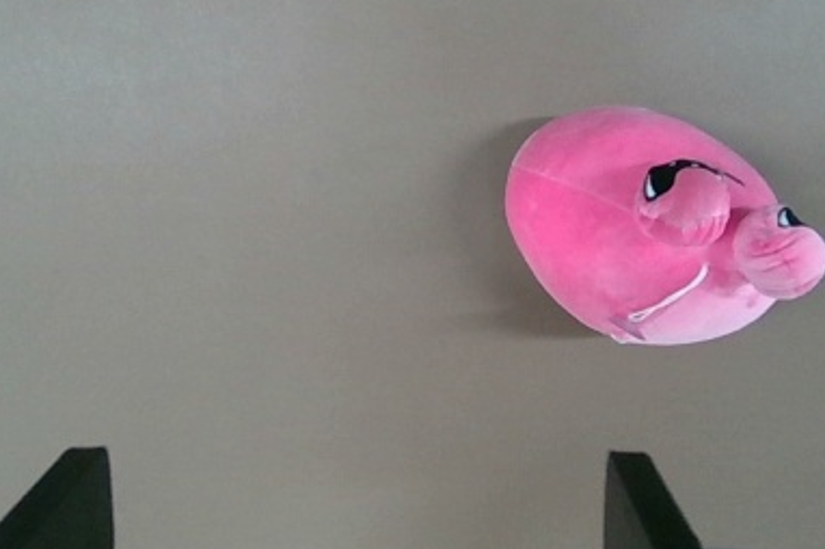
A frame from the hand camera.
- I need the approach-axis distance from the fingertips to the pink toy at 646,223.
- 12 inches.
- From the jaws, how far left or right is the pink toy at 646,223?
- Right 6 inches.
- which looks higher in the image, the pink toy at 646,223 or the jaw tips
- The pink toy at 646,223.
